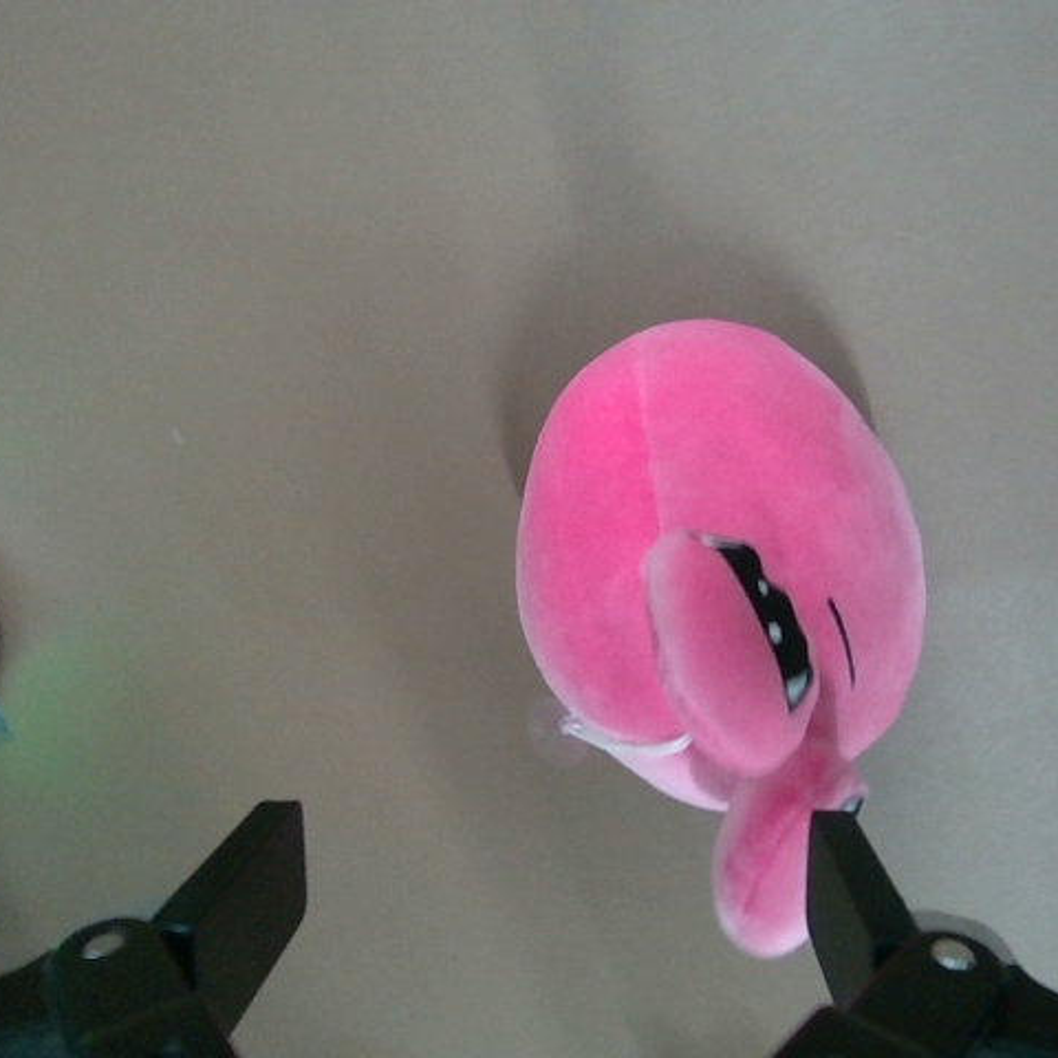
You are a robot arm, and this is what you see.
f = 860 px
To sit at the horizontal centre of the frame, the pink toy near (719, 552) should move left.
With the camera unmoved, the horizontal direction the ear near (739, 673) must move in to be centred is left.
